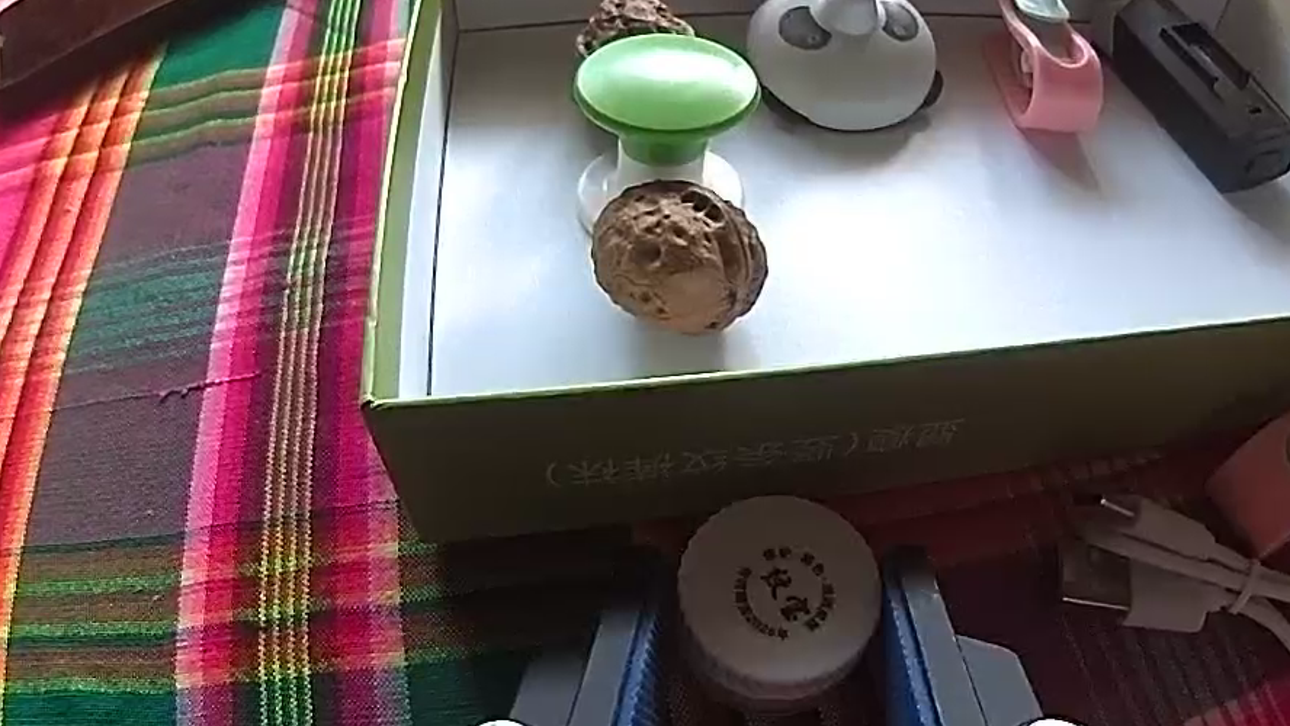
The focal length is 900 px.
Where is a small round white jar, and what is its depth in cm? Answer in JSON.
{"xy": [779, 630], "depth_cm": 10.8}
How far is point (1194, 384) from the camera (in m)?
0.14
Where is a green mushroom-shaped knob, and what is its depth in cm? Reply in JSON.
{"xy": [666, 100], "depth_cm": 15.0}
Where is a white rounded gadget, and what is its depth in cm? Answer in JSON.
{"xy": [844, 57], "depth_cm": 19.4}
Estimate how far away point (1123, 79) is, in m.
0.23
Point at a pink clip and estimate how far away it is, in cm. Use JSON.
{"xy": [1048, 71], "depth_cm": 19.6}
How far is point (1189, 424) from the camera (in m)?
0.15
